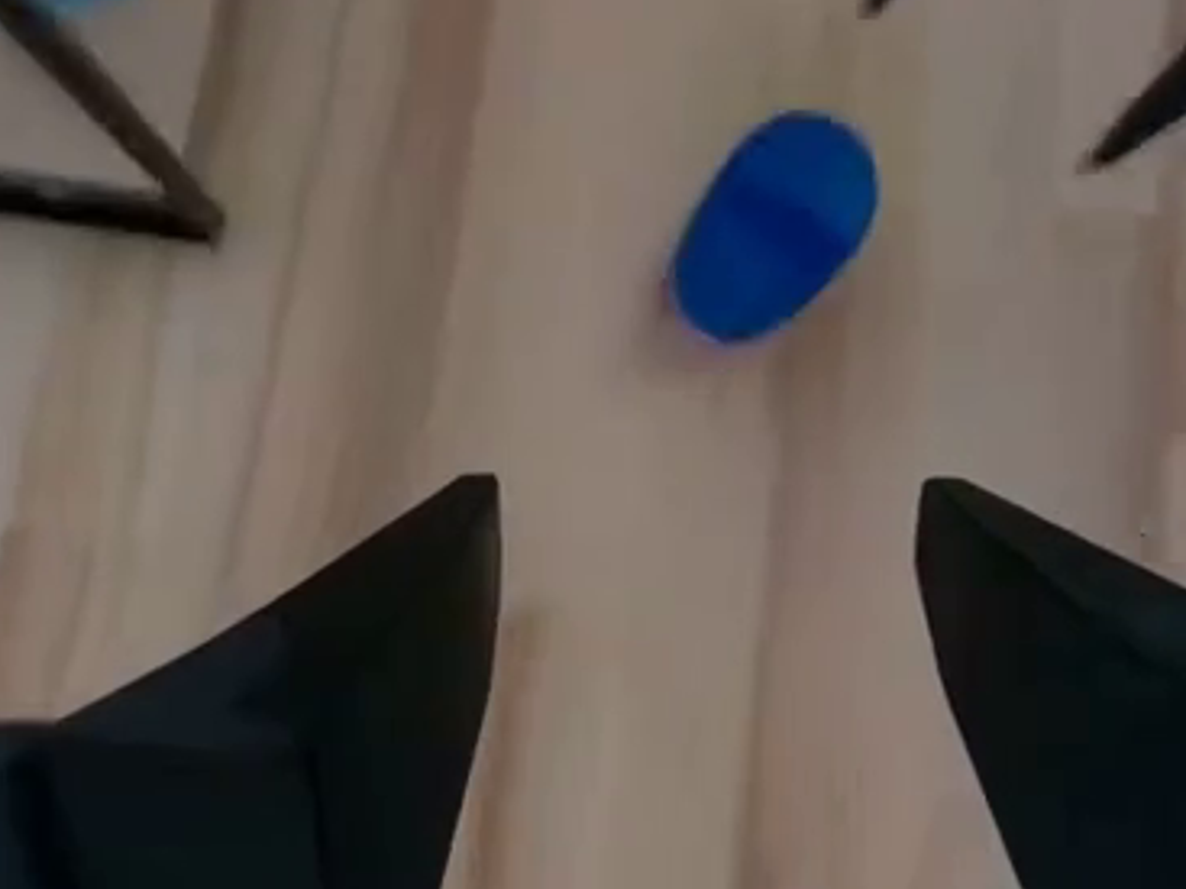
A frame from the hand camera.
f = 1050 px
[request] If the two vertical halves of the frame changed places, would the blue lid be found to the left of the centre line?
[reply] yes
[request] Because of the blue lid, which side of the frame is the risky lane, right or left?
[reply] right
